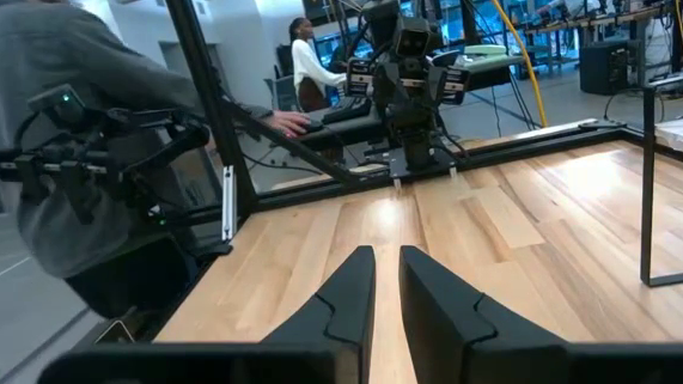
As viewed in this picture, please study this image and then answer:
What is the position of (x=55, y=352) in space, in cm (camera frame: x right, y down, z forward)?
(-159.9, 89.9, 221.4)

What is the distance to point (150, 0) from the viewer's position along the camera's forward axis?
16.807 ft

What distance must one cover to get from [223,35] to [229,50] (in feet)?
0.666

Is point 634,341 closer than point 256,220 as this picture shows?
Yes

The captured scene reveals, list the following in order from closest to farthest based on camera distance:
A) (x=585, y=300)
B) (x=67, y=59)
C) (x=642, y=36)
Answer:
(x=585, y=300)
(x=67, y=59)
(x=642, y=36)

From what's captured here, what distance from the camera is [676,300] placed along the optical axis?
31.2 centimetres

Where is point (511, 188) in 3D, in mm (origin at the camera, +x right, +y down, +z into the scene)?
(276, -6, 617)

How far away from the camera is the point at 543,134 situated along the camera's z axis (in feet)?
2.593

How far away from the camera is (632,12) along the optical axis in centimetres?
407.2

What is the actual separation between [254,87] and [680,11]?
15.590ft

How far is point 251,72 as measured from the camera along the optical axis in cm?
521.7

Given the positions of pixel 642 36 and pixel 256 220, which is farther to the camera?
pixel 642 36

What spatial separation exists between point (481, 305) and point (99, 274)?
0.970 meters

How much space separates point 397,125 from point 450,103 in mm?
139

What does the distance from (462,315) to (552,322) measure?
31.9 cm

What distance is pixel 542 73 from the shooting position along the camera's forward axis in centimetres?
519.7

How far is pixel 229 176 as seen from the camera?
2.578 ft

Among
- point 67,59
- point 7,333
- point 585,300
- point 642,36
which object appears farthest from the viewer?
point 642,36

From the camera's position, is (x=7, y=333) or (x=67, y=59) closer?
(x=67, y=59)

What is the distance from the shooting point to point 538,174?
644 mm

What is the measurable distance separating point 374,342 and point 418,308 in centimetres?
29.6

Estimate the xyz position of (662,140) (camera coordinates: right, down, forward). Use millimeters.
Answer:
(245, -39, 284)

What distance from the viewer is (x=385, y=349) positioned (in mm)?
347
